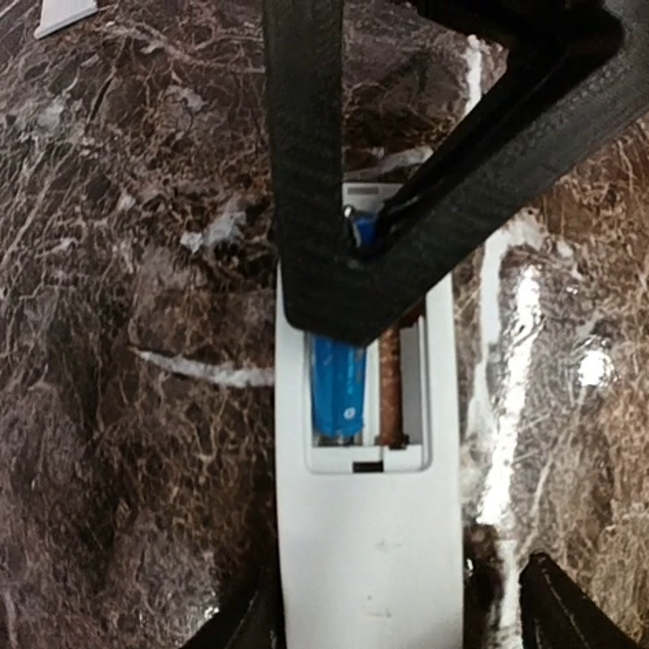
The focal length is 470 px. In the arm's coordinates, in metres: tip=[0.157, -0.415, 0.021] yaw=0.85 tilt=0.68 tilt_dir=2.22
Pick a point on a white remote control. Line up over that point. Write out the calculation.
White remote control: at (372, 550)
Where the gripper would land: (406, 580)
Gap right in the image: about -0.009 m
Gap up in the image: about 0.011 m
Image right, in the arm's axes = (cos(yaw), sin(yaw)) = (cos(0.85), sin(0.85)) = (0.660, 0.751)
Image up, in the arm's axes = (-sin(yaw), cos(yaw)) = (-0.751, 0.660)
Move = gap right * image right + gap up * image up = -0.009 * (0.660, 0.751) + 0.011 * (-0.751, 0.660) = (-0.014, 0.001) m
Goal = tip + move = (0.157, -0.415) + (-0.014, 0.001) = (0.143, -0.414) m
Distance to move = sqrt((-0.014)^2 + 0.001^2) = 0.014 m
Lined up to begin with (within 0.02 m)? 0.014 < 0.02, so yes
